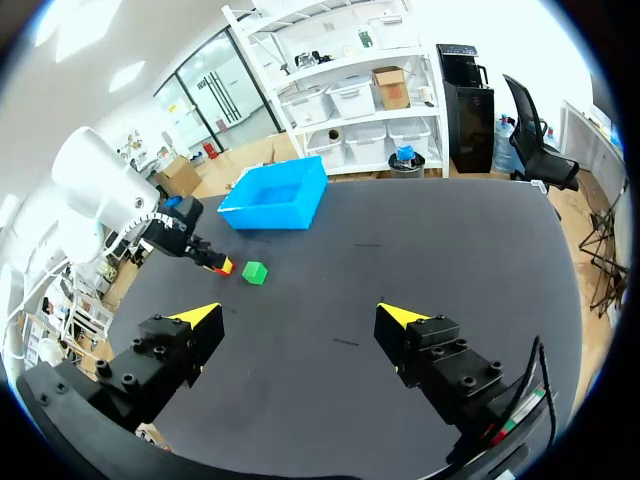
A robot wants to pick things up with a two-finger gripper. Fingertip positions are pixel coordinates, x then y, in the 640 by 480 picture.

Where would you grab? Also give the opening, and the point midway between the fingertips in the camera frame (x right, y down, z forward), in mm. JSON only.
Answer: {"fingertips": [[245, 290], [272, 263]], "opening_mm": 70, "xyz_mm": [-89, 78, 371]}

